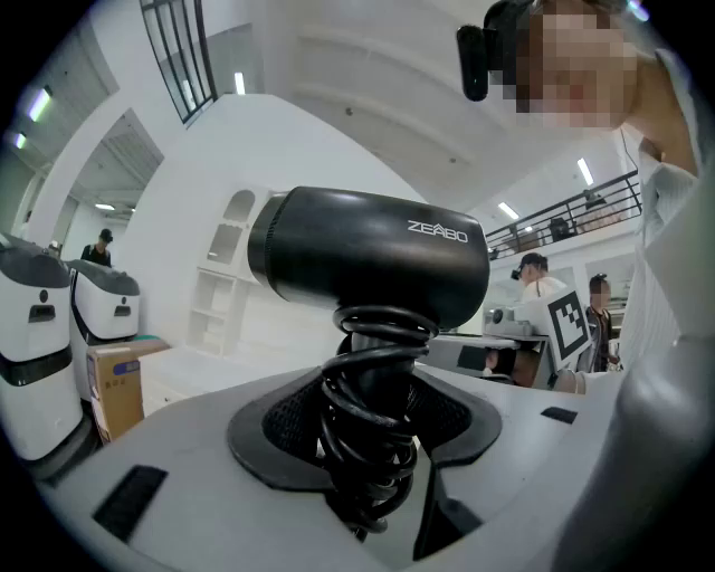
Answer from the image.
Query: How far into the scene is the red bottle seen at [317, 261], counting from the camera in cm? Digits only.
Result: Red bottle not found
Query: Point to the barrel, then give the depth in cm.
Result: [368, 255], 8.4 cm
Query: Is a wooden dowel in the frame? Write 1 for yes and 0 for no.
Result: 0
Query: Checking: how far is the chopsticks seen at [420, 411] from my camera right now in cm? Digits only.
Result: Not in view
